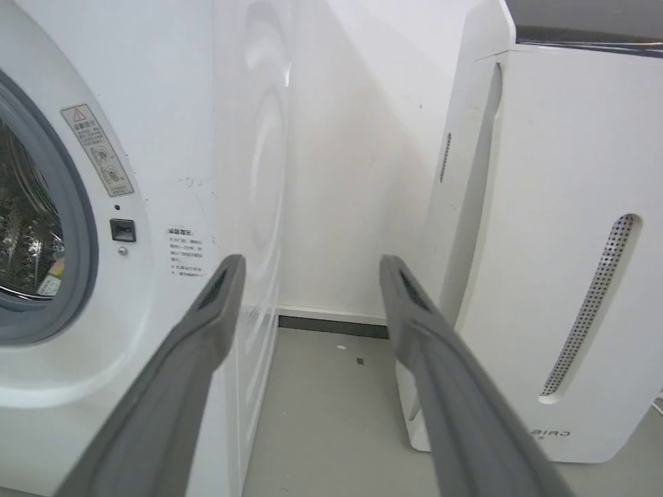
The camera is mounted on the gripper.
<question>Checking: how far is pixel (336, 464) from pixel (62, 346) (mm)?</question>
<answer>500 millimetres</answer>
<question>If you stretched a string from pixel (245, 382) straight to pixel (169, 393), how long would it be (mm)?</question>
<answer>466 millimetres</answer>
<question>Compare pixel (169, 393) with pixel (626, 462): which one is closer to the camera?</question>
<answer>pixel (169, 393)</answer>
